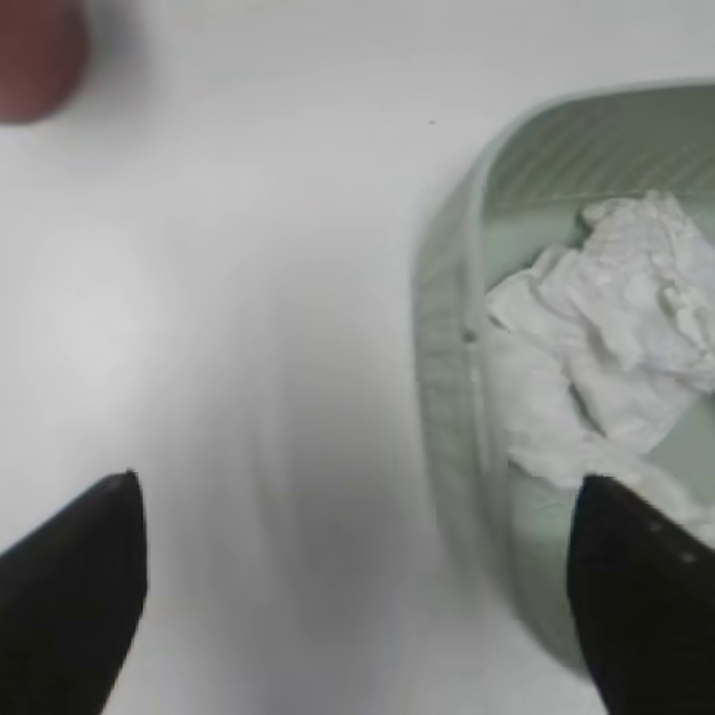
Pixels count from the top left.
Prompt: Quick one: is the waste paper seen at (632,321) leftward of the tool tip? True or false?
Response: false

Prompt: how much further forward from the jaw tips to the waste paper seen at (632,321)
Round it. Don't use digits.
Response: six inches

